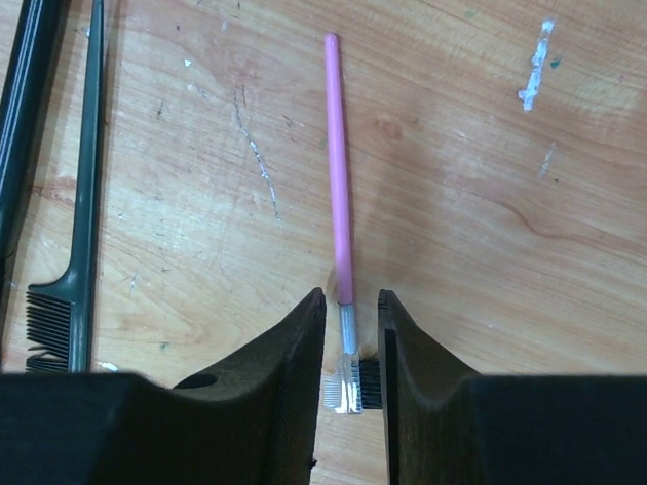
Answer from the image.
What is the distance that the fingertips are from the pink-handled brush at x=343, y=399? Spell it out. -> five centimetres
